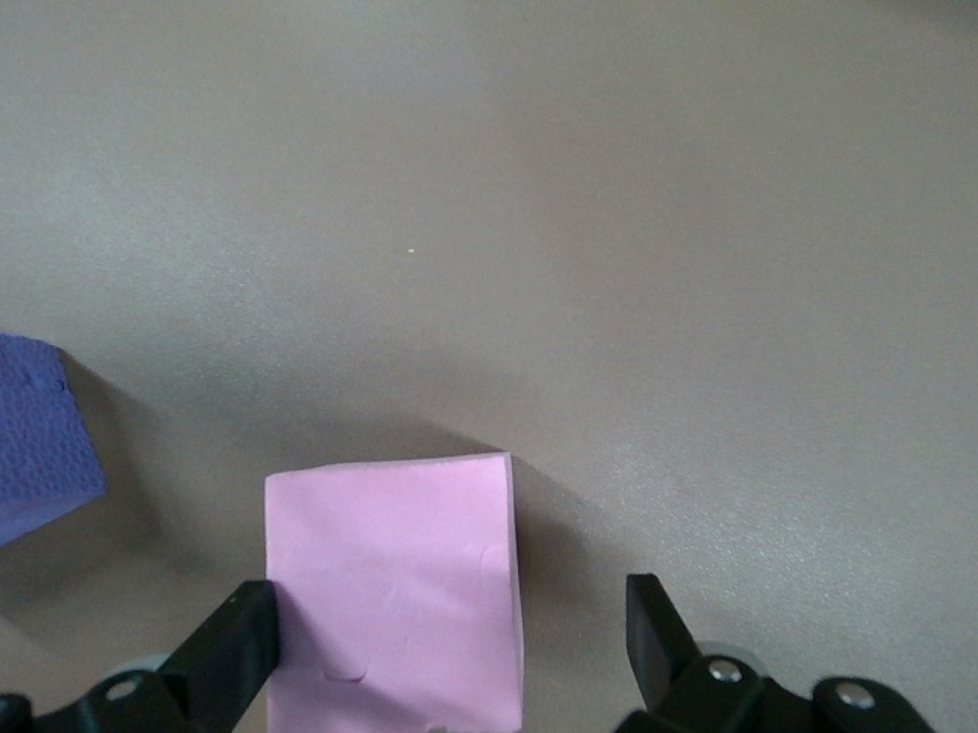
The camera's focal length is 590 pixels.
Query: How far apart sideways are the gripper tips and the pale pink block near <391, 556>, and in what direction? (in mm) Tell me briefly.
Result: 13 millimeters to the left to line up with the pale pink block near <391, 556>.
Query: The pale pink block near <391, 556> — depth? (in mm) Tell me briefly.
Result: Depth: 136 millimeters.
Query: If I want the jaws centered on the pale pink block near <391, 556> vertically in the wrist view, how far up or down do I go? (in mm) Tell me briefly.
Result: Estimate: 20 millimeters up.
